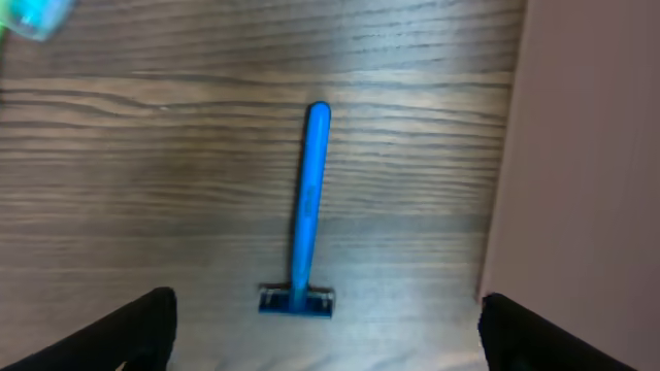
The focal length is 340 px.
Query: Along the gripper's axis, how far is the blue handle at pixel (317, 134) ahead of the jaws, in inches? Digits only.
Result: 2.9
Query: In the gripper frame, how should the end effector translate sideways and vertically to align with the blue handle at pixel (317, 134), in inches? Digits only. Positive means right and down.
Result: [-0.2, -1.1]
